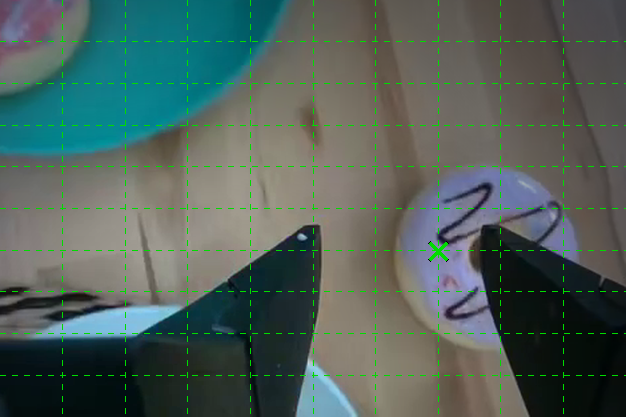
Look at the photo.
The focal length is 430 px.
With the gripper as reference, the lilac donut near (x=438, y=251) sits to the right.
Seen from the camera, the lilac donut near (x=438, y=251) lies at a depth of 18 cm.
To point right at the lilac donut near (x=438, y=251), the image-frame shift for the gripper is down.
